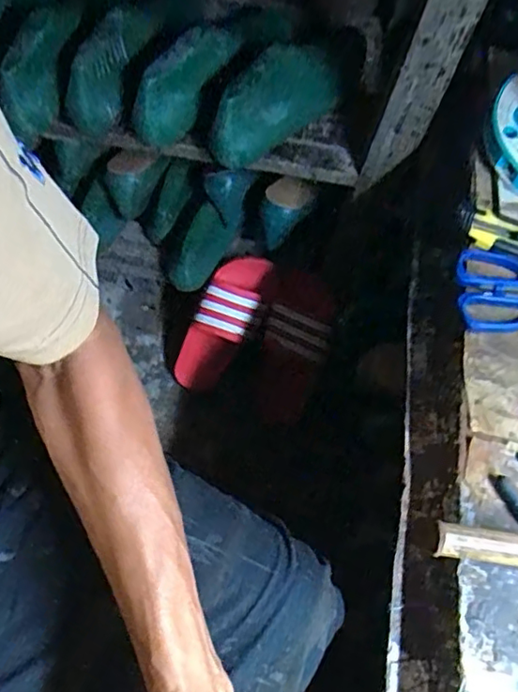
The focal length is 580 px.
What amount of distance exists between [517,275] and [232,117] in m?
0.368

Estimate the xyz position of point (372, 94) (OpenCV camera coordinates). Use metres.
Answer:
(0.160, -0.357, 0.901)

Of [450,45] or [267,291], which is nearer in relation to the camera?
[450,45]

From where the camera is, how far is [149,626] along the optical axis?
329 millimetres

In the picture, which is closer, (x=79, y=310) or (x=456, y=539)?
(x=79, y=310)

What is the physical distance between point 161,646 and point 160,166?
0.728 metres

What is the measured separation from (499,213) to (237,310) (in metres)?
0.468

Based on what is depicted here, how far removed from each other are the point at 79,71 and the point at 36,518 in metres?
0.543

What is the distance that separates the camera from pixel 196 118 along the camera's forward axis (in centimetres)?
79.6

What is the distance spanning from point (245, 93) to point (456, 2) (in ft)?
0.777

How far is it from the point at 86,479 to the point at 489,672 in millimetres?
317

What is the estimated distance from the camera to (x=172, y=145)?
2.510 ft

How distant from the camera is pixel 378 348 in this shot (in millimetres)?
862

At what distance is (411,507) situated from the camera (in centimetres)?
51.3

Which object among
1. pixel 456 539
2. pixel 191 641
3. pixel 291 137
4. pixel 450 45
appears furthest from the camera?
pixel 291 137

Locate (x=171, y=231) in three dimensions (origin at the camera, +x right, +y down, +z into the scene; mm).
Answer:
(-141, -178, 943)

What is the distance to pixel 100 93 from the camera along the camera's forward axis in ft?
2.433

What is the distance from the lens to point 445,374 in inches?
21.32

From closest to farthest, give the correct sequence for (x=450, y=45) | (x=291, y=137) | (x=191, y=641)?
(x=191, y=641)
(x=450, y=45)
(x=291, y=137)

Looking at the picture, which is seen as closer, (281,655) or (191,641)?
(191,641)

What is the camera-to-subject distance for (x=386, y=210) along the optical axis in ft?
2.471

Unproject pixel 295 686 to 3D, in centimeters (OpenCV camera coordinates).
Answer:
(2.8, 26.1, 42.5)

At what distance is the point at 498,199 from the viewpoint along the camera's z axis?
60.7cm
